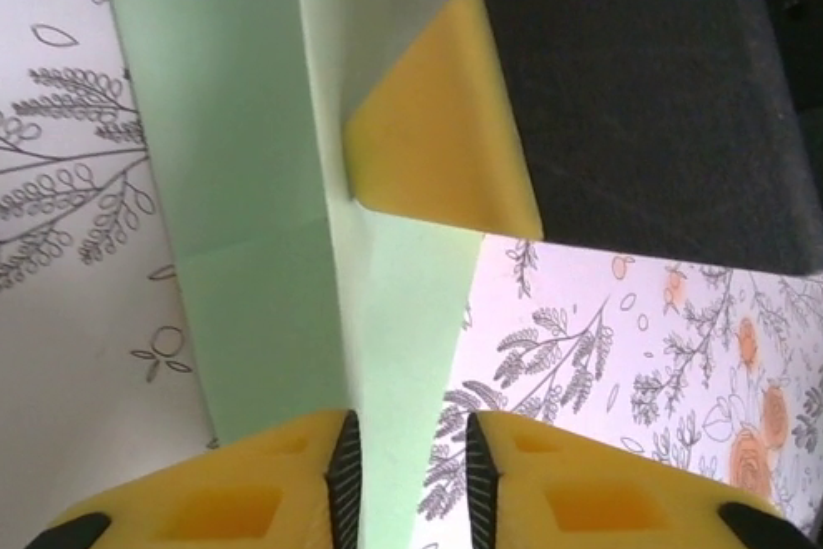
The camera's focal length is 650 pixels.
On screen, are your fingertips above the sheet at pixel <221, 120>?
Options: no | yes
no
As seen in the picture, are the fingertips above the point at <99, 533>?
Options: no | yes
yes
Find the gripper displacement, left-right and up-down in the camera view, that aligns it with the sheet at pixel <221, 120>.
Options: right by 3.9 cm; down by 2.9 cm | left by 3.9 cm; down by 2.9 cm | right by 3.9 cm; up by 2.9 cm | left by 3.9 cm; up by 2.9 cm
left by 3.9 cm; up by 2.9 cm
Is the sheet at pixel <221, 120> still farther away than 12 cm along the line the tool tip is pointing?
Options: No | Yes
No
